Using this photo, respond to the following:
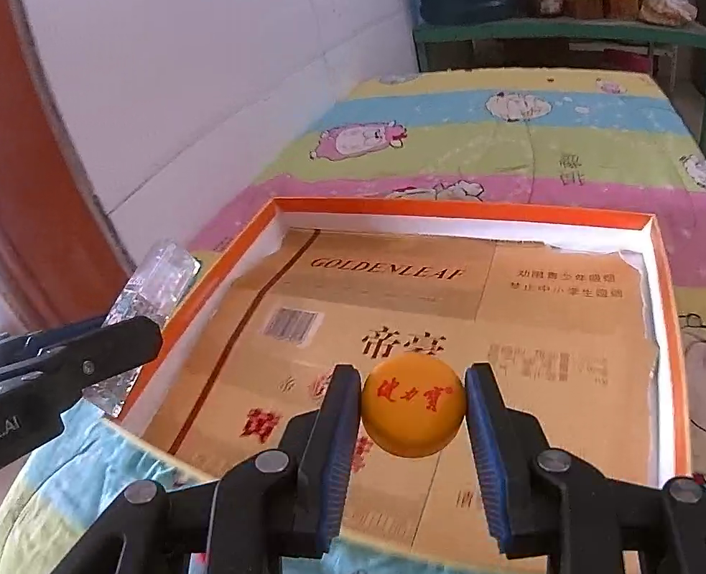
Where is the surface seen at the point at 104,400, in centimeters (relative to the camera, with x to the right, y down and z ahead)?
(-10.4, 4.7, 15.8)

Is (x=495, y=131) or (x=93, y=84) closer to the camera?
(x=93, y=84)

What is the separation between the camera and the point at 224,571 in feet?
0.170

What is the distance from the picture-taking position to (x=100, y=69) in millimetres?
301

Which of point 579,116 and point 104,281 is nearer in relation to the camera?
point 104,281

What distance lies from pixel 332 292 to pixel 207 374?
102mm

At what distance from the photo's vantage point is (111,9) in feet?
0.956

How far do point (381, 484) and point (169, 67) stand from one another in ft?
1.335

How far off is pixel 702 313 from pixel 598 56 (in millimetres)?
1660

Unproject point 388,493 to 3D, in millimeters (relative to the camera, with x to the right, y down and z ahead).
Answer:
(15, 99, 194)

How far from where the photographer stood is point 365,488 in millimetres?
199

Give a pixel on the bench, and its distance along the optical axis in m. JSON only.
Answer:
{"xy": [563, 149], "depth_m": 0.392}

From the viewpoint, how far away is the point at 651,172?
13.04 inches

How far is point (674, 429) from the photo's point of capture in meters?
0.153

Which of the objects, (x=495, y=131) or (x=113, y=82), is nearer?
(x=113, y=82)

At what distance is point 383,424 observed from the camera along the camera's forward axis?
4.52 inches

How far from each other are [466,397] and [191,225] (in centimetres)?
39.0

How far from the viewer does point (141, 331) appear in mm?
163
